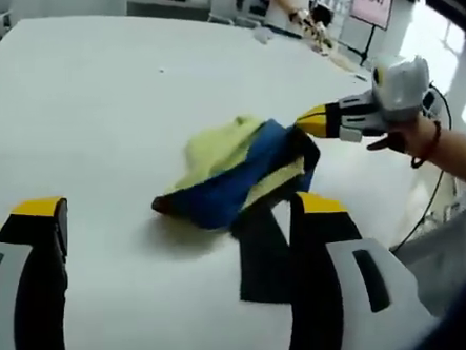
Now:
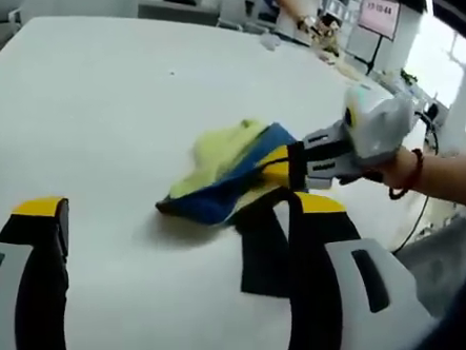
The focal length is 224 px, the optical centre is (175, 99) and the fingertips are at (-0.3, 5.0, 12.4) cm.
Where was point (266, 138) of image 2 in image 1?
[262, 135]
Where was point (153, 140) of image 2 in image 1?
[144, 139]
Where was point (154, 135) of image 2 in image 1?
[145, 134]
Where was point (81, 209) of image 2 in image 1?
[79, 213]
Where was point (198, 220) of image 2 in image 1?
[196, 223]
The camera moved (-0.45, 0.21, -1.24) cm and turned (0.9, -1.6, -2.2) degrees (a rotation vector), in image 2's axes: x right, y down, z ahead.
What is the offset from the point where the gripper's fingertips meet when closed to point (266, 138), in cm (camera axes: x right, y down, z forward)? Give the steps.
In image 1: (262, 135)
Lens distortion: small
Without the rotation = (262, 135) rotated by (-0.9, 1.6, 2.2) degrees = (268, 143)
Shift in y = 143 - 138 = 5 px, too small to triangulate
Depth by eye: about 32.0 cm
Right of the camera: about 14.0 cm
Down from the camera: about 6.0 cm
From the fingertips = (right, down, depth) - fingertips = (14.0, 6.0, 32.0) - (-0.3, 5.0, 12.4) = (14.3, 1.0, 19.6) cm
Between the fingers? no
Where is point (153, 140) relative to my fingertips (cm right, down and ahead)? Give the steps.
In image 1: (144, 139)
Lens distortion: small
Without the rotation = (144, 139) rotated by (-0.9, 1.6, 2.2) degrees = (149, 141)
Shift in x = 149 - 153 = -4 px, too small to triangulate
Depth by eye: about 33.6 cm
Right of the camera: about -3.4 cm
Down from the camera: about 6.3 cm
From the fingertips = (right, down, depth) - fingertips = (-3.4, 6.3, 33.6) - (-0.3, 5.0, 12.4) = (-3.1, 1.3, 21.2) cm
Between the fingers? no
